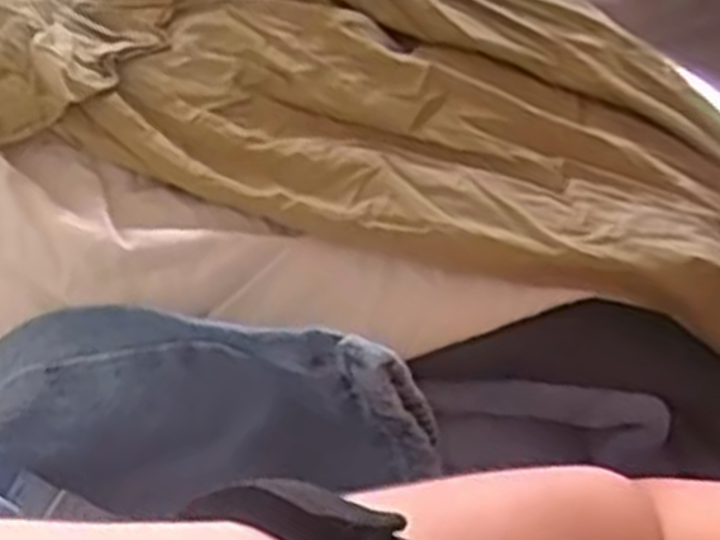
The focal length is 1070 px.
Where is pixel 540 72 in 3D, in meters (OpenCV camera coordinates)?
(0.087, -0.095, 0.521)

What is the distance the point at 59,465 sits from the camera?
0.406 m

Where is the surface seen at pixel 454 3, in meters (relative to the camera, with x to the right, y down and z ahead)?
(0.048, -0.135, 0.542)

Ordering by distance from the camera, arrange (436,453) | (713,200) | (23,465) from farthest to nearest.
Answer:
(713,200)
(436,453)
(23,465)

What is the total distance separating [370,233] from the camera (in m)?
0.442

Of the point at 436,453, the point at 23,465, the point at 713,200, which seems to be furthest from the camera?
the point at 713,200

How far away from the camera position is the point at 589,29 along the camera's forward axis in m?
0.563

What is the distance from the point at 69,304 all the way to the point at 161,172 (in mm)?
70

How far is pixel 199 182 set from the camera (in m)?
0.447

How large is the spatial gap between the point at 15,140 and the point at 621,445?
0.914 feet

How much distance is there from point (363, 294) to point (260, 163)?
0.071 meters

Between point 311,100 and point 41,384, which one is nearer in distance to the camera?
point 41,384

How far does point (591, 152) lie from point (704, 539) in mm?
210

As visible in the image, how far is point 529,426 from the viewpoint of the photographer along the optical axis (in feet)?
1.436

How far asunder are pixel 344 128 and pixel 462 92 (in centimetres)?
5.9

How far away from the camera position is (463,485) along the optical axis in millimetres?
328

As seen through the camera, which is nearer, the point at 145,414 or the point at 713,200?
the point at 145,414

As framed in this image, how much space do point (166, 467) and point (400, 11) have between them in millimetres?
248

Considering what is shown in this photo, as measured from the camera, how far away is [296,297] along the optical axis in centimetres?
42.8

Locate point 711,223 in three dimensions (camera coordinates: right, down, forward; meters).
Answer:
(0.152, -0.021, 0.476)

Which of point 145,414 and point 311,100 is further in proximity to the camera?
point 311,100

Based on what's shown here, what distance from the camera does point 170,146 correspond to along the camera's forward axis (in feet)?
1.474

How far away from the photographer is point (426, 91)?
18.91 inches
